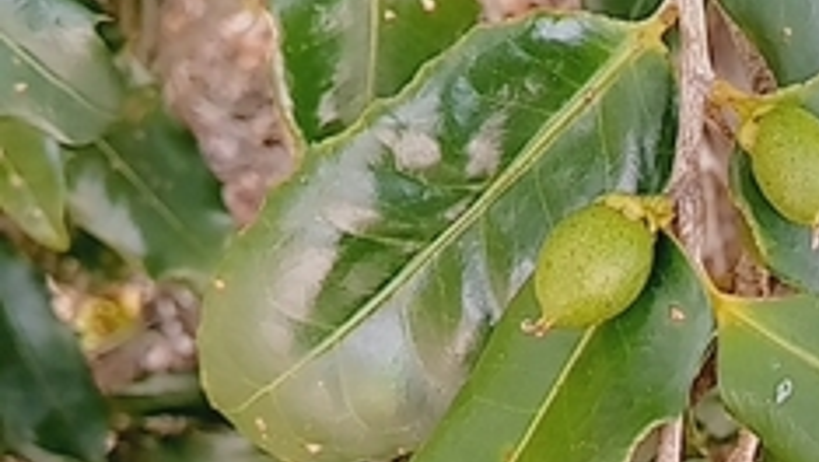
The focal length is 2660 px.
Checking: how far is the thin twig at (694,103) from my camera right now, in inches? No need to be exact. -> 11 inches
